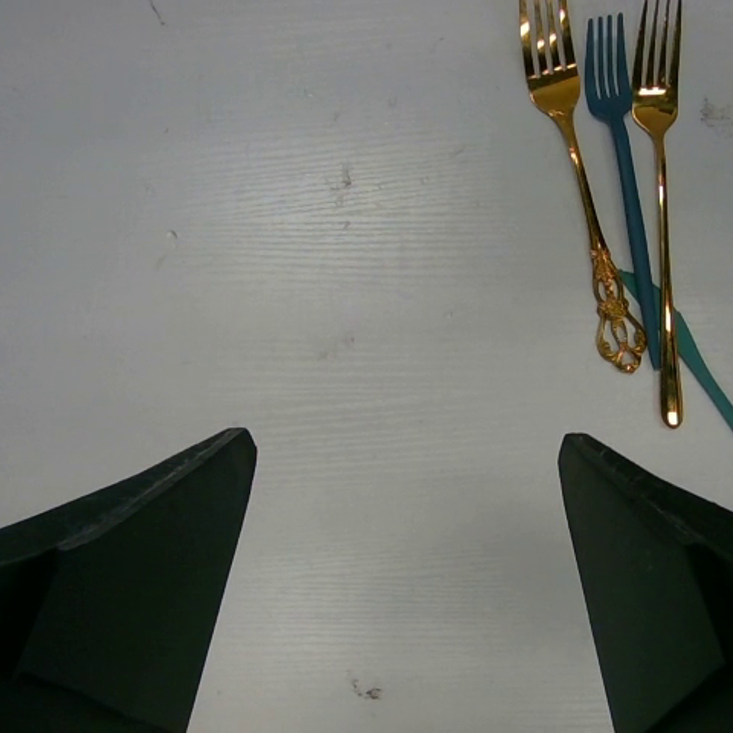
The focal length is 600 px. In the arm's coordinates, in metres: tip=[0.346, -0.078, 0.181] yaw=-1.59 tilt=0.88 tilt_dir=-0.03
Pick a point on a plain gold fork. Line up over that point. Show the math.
Plain gold fork: at (661, 228)
Where the gripper would land: (413, 407)
Gap right in the image: about 0.128 m
Gap up in the image: about 0.092 m
Image right, in the arm's axes = (cos(yaw), sin(yaw)) = (cos(-1.59), sin(-1.59)) = (-0.019, -1.000)
Image up, in the arm's axes = (-sin(yaw), cos(yaw)) = (1.000, -0.019)
Move = gap right * image right + gap up * image up = 0.128 * (-0.019, -1.000) + 0.092 * (1.000, -0.019) = (0.090, -0.130) m
Target = tip + move = (0.346, -0.078) + (0.090, -0.130) = (0.436, -0.208) m
Distance to move = sqrt(0.090^2 + (-0.130)^2) = 0.158 m
Lined up already (within 0.02 m)? 0.158 >= 0.02, so no
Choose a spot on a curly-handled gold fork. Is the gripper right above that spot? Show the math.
Curly-handled gold fork: at (579, 184)
Where the gripper would land: (413, 407)
Gap right in the image: about 0.085 m
Gap up in the image: about 0.116 m
Image right, in the arm's axes = (cos(yaw), sin(yaw)) = (cos(-1.59), sin(-1.59)) = (-0.019, -1.000)
Image up, in the arm's axes = (-sin(yaw), cos(yaw)) = (1.000, -0.019)
Move = gap right * image right + gap up * image up = 0.085 * (-0.019, -1.000) + 0.116 * (1.000, -0.019) = (0.114, -0.087) m
Target = tip + move = (0.346, -0.078) + (0.114, -0.087) = (0.460, -0.165) m
Distance to move = sqrt(0.114^2 + (-0.087)^2) = 0.143 m
Lined up (within 0.02 m)? 0.143 >= 0.02, so no
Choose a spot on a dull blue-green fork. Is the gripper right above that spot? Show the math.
Dull blue-green fork: at (628, 184)
Where the gripper would land: (413, 407)
Gap right in the image: about 0.110 m
Gap up in the image: about 0.115 m
Image right, in the arm's axes = (cos(yaw), sin(yaw)) = (cos(-1.59), sin(-1.59)) = (-0.019, -1.000)
Image up, in the arm's axes = (-sin(yaw), cos(yaw)) = (1.000, -0.019)
Move = gap right * image right + gap up * image up = 0.110 * (-0.019, -1.000) + 0.115 * (1.000, -0.019) = (0.113, -0.112) m
Target = tip + move = (0.346, -0.078) + (0.113, -0.112) = (0.459, -0.190) m
Distance to move = sqrt(0.113^2 + (-0.112)^2) = 0.159 m
Lined up (within 0.02 m)? 0.159 >= 0.02, so no
